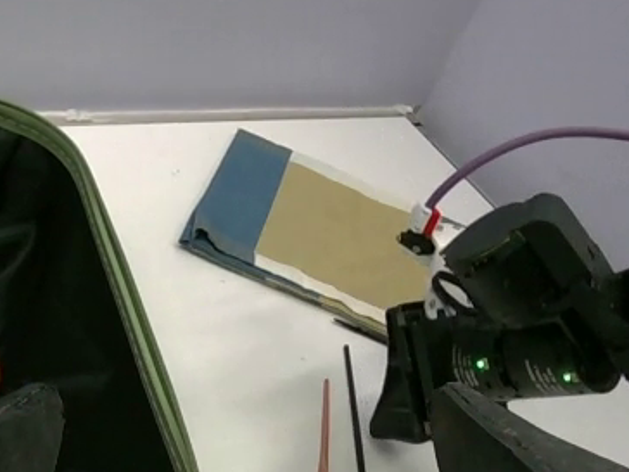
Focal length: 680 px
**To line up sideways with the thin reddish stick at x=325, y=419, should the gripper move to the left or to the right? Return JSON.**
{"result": "right"}

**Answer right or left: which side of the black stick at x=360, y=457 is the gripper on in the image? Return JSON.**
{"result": "left"}

